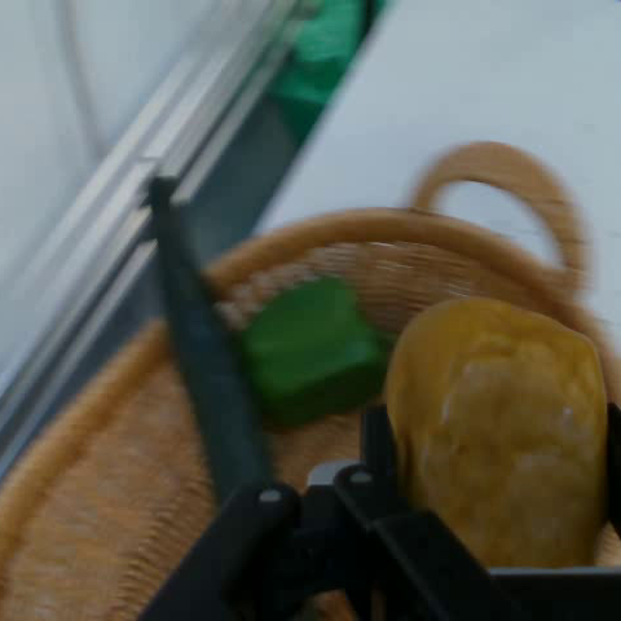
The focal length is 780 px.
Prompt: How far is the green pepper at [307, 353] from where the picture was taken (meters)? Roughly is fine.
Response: Approx. 0.42 m.

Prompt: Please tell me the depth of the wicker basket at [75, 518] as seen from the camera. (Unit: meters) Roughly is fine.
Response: Approx. 0.43 m.

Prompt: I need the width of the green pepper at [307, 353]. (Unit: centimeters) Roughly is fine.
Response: Approx. 8 cm.

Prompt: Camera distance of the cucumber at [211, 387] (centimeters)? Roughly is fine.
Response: Approx. 40 cm.

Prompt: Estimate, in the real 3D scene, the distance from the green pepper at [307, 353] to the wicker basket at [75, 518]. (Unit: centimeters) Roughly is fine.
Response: Approx. 15 cm.

